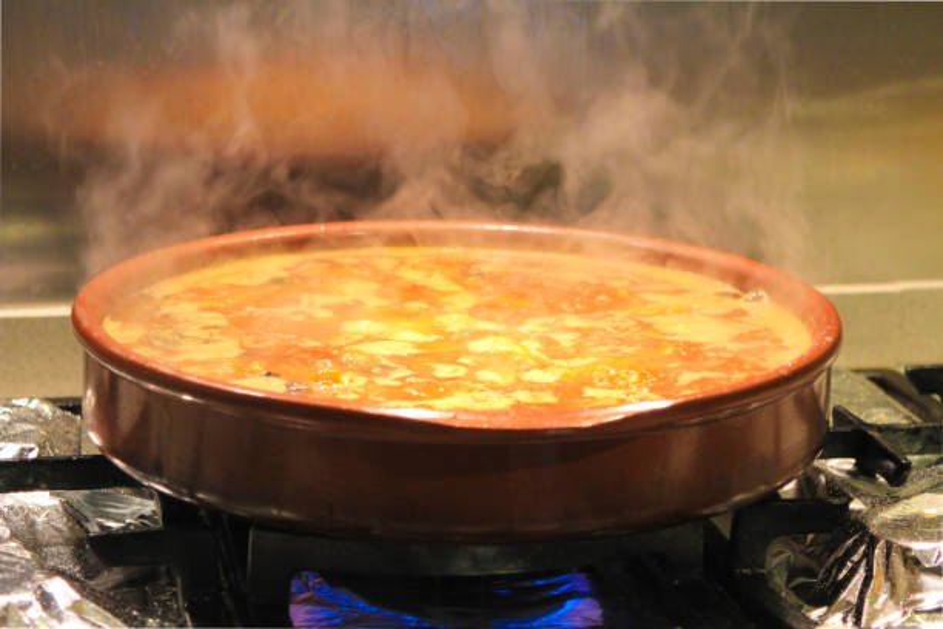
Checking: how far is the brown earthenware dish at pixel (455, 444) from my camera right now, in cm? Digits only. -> 61.9
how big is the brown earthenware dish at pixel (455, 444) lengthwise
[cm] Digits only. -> 28.4
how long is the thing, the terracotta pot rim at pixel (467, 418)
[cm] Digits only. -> 29.7
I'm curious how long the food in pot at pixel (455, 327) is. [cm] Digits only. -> 32.5
